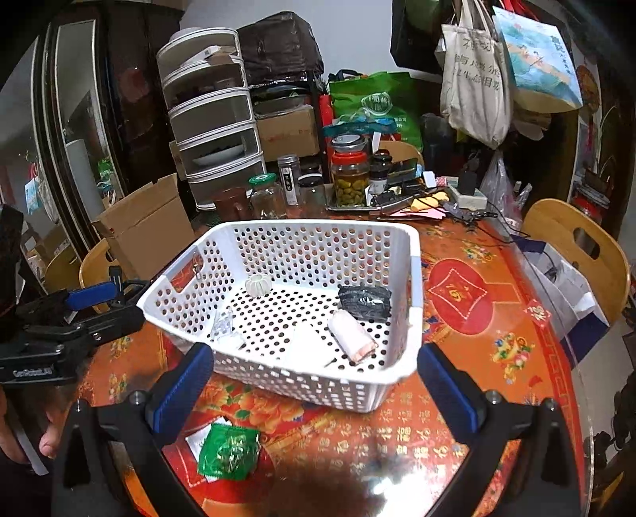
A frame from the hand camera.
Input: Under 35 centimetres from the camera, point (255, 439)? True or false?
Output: true
